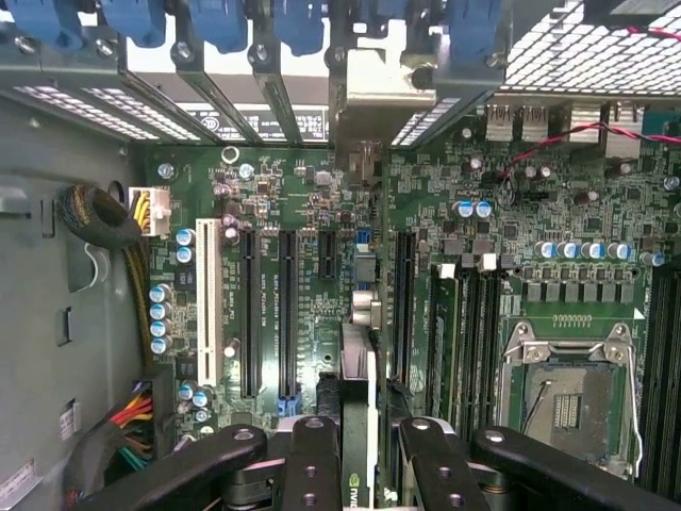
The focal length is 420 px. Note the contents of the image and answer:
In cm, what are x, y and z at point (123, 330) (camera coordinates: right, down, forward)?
(-10.8, 3.5, 20.9)

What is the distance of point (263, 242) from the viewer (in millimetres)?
223

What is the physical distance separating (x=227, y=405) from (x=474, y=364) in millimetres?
137

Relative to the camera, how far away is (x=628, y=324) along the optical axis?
0.232m

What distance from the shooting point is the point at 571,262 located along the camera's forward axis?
0.744 feet

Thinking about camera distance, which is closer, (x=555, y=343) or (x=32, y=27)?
(x=32, y=27)

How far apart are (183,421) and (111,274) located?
3.54 inches

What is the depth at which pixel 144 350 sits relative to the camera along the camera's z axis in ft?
0.735

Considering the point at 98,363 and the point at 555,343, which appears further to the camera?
the point at 555,343

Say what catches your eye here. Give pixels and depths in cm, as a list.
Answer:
- motherboard (511, 245): 22.6 cm

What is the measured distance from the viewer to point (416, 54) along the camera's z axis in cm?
11.0

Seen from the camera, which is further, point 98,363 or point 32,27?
point 98,363

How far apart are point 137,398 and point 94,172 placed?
0.106 m

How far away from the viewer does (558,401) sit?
234mm

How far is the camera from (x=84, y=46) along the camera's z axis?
107 mm

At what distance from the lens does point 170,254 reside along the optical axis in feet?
0.724

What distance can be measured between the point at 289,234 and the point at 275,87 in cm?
10.0

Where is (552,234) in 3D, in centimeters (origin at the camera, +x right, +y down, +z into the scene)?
(11.5, -1.4, 22.6)
